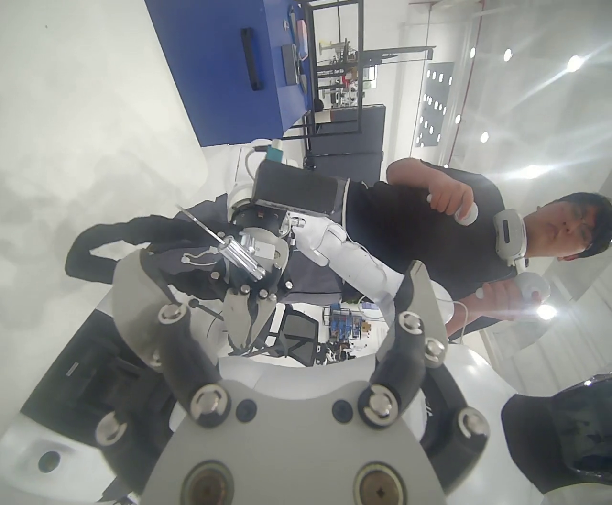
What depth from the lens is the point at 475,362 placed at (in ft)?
1.170

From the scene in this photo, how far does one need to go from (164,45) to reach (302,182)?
75.0 cm

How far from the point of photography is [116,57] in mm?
351

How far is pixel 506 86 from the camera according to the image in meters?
4.604

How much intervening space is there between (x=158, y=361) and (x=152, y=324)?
0.041 ft

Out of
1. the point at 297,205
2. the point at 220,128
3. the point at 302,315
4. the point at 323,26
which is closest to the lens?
the point at 297,205

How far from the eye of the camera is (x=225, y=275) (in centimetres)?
22.0

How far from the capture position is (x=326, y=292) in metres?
0.734

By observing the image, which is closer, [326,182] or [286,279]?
[326,182]

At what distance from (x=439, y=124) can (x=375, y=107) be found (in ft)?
10.520

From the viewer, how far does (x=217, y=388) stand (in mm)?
60

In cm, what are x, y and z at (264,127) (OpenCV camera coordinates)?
(-9.9, -38.0, 69.1)

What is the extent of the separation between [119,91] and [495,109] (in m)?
7.410

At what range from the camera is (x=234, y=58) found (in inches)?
22.93

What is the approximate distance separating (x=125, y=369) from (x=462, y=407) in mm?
967

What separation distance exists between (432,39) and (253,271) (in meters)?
7.817

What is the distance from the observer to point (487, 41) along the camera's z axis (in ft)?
15.581

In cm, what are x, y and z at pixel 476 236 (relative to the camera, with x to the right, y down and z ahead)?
(48.7, -4.1, 60.2)

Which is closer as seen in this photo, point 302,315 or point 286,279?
point 286,279

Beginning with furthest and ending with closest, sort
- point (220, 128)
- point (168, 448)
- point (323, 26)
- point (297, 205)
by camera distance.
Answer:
point (323, 26) → point (220, 128) → point (297, 205) → point (168, 448)

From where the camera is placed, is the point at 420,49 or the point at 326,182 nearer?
the point at 326,182

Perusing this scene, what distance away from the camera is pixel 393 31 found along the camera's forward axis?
199.16 inches

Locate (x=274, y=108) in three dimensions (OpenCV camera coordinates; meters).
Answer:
(-0.067, -0.418, 0.657)
